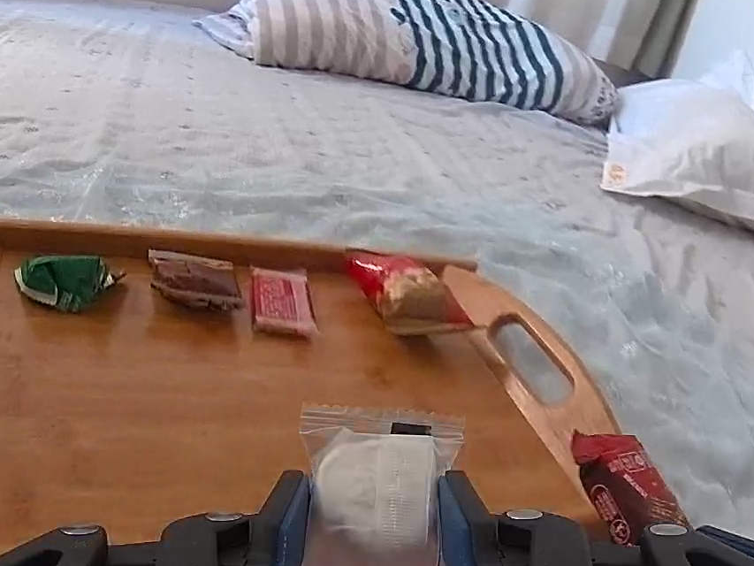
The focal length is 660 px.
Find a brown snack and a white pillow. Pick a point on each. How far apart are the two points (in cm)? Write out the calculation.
Brown snack: at (195, 285), depth ≈ 35.5 cm
White pillow: at (726, 158), depth ≈ 94.6 cm
Gap across the image ≈ 70.9 cm
Depth gap = 94.6 - 35.5 = 59.1 cm
Distance = sqrt(gap across the image^2 + depth gap^2) = sqrt(70.9^2 + 59.1^2) = 92.3 cm
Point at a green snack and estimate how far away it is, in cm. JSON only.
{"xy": [64, 282], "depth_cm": 32.1}
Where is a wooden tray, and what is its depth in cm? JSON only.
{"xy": [99, 416], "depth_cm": 27.6}
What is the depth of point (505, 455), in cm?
33.9
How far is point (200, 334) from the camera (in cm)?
34.8
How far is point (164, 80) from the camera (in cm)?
82.0
